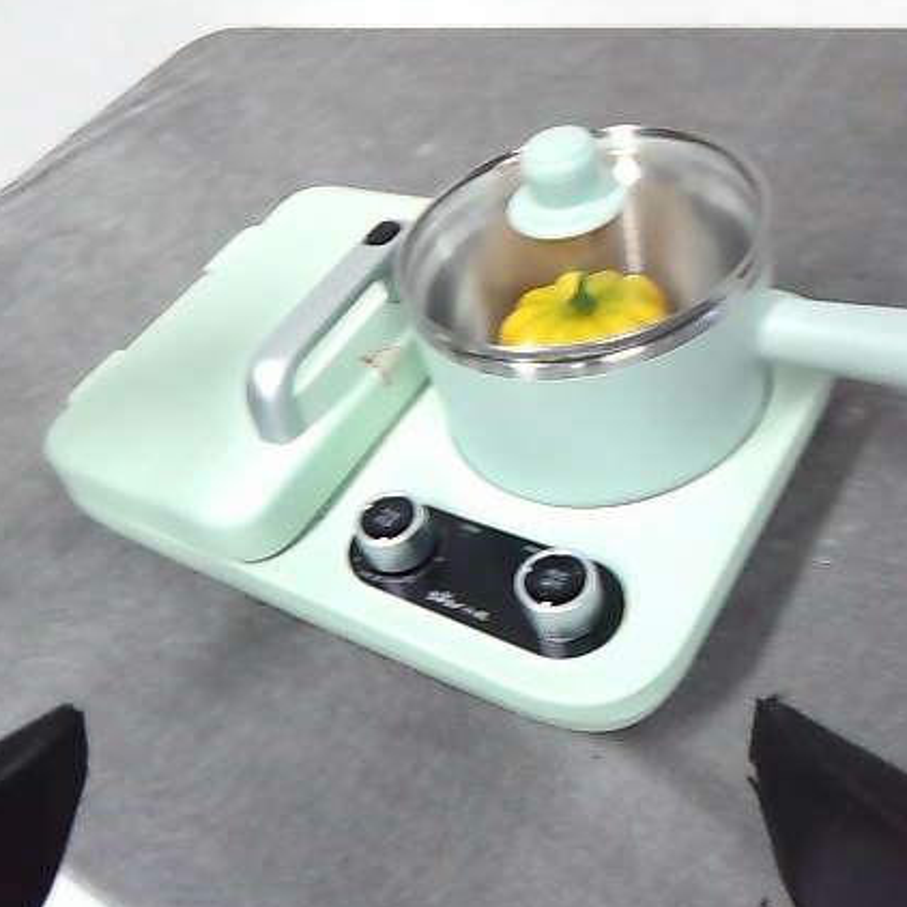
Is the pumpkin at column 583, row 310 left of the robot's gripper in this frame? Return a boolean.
False
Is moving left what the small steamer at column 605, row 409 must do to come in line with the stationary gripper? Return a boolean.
True
